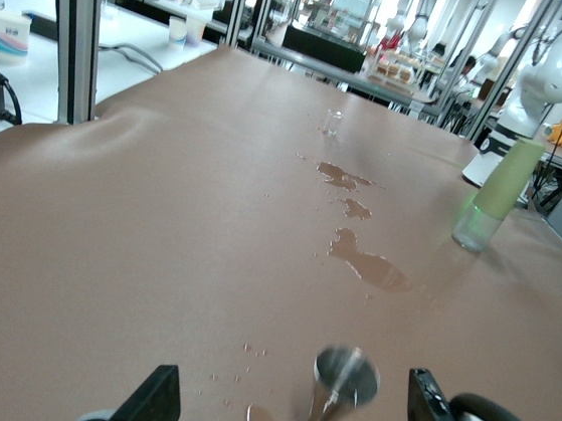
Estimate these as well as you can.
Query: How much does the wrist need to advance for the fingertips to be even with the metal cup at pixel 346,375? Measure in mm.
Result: 104 mm
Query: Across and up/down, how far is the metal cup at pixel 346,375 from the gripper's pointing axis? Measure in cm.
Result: Right by 2.9 cm / down by 4.1 cm
